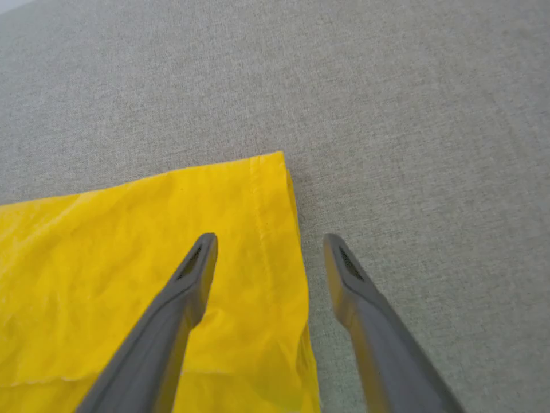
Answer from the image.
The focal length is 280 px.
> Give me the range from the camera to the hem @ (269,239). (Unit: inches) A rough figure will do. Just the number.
5
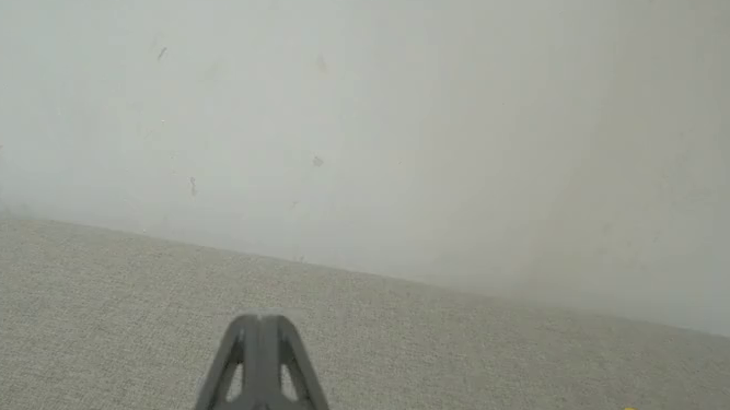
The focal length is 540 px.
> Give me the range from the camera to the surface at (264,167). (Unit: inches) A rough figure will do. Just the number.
21
